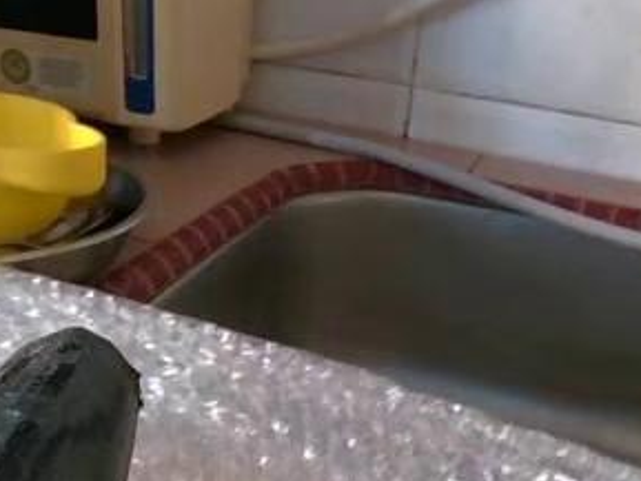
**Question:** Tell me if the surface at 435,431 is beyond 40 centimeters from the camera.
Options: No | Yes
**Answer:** No

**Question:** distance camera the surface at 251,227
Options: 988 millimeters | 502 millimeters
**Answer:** 502 millimeters

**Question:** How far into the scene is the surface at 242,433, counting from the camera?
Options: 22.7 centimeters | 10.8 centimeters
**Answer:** 22.7 centimeters

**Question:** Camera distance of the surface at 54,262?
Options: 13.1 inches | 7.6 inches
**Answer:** 13.1 inches

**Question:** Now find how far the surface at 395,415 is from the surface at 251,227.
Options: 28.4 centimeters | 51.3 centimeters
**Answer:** 28.4 centimeters

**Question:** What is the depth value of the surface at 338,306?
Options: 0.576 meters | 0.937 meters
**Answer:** 0.576 meters

